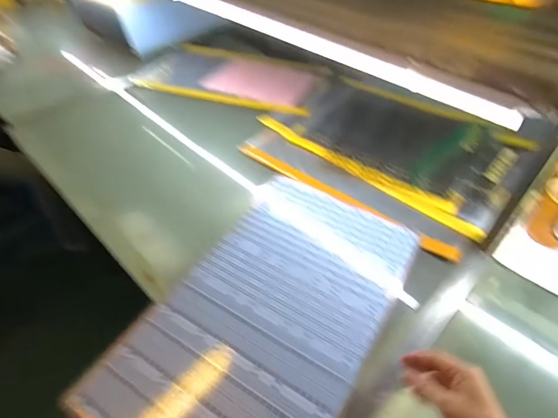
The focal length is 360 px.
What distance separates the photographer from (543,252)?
28.59 inches

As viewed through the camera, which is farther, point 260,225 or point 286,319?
point 260,225

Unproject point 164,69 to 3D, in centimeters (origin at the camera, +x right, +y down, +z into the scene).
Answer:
(-40.0, -48.7, 126.2)

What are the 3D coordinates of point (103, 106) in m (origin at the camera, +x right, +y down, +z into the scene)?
(-0.690, -0.403, 1.421)

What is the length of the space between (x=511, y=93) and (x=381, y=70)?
20.6cm

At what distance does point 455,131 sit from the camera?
0.940 m

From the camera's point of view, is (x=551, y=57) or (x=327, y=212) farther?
(x=327, y=212)

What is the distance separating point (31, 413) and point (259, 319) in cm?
92.3

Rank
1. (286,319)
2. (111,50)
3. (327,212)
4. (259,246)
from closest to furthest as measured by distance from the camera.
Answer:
(286,319) → (259,246) → (327,212) → (111,50)

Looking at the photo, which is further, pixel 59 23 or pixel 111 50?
pixel 59 23

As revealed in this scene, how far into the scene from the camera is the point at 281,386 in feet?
1.688

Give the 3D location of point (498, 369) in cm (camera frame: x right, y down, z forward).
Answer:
(53.0, 38.8, 86.6)

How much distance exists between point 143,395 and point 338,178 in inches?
22.66

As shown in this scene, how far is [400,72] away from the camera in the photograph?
602 mm

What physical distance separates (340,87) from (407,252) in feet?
2.223

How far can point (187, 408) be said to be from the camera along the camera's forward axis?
0.499 metres

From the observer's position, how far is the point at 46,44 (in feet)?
6.419

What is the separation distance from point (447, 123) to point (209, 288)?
0.754m

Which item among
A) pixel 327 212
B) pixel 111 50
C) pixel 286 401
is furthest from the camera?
pixel 111 50

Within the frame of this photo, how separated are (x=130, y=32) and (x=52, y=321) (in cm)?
102.5

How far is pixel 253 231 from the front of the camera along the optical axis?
717mm

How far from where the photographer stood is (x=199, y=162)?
126.9cm

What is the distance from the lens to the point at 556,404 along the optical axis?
79.8cm
